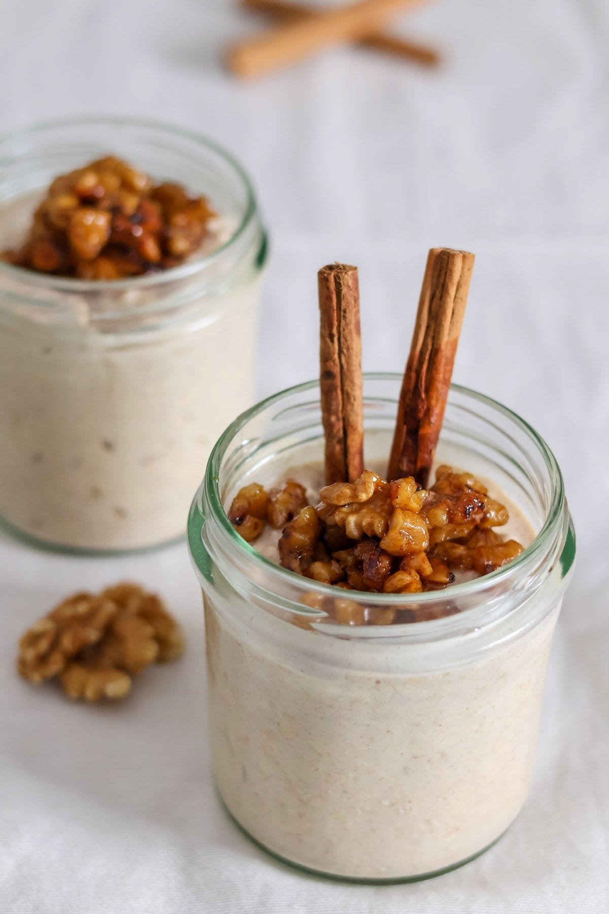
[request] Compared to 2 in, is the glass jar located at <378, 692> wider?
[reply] yes
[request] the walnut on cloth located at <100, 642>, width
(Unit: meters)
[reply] 0.027 m
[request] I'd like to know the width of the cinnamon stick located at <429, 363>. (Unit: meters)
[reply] 0.009 m
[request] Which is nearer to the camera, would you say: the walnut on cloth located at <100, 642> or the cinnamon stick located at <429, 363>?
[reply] the cinnamon stick
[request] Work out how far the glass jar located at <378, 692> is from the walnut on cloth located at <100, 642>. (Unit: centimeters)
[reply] 12.0 cm
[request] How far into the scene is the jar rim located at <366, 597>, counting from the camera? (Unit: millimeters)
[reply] 321 mm
